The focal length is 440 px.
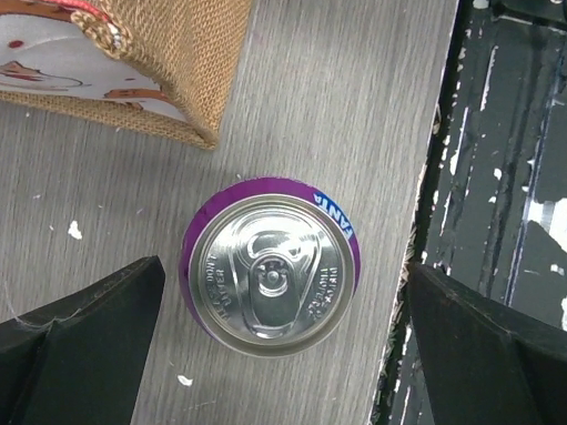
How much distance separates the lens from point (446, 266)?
26.6cm

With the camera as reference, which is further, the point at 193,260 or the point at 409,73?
the point at 409,73

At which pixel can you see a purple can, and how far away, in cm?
(272, 274), 13.9 cm

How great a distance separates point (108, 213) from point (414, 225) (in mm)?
180

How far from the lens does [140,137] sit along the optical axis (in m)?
0.247

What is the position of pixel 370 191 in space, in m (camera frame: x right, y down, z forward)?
(0.052, -0.012, 0.259)

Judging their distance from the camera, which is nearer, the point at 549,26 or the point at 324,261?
the point at 324,261

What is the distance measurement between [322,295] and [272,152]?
0.420 feet

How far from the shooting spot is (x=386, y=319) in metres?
0.263

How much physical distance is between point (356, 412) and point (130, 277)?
0.197 meters

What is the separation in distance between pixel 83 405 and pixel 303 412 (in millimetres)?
193

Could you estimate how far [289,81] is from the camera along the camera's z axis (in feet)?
0.826

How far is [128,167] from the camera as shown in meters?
0.247

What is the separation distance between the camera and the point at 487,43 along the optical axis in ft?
0.853

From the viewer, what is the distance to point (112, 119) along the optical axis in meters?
0.240

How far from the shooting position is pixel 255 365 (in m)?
0.258

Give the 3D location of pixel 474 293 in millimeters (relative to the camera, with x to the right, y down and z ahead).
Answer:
(50, 21, 111)

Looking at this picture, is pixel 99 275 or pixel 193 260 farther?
pixel 99 275
